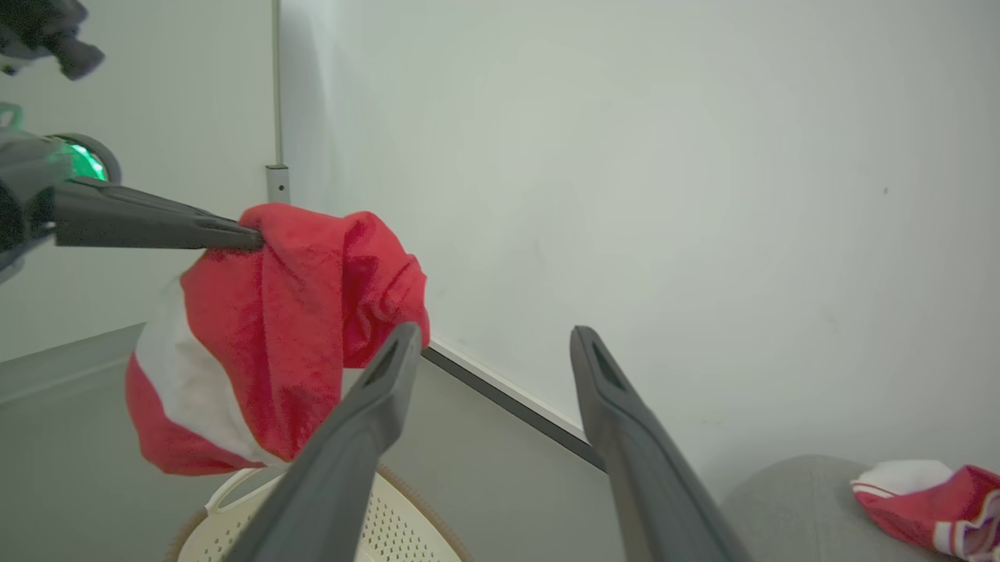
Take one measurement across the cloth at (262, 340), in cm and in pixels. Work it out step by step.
True size ≈ 17.7 cm
Endpoints: (139, 445), (391, 232)
Size in the image = √((391 − 139)² + (445 − 232)²) = 330 px
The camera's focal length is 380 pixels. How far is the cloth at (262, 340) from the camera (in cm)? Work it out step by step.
Depth = focal length × true size / size in the image = 380 × 17.7 / 330 = 20.4 cm
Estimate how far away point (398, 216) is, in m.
0.862
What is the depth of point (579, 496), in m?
0.688
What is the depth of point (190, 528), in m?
0.389
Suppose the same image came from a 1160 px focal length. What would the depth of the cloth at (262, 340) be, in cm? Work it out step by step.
Depth = focal length × true size / size in the image = 1160 × 17.7 / 330 = 62.2 cm
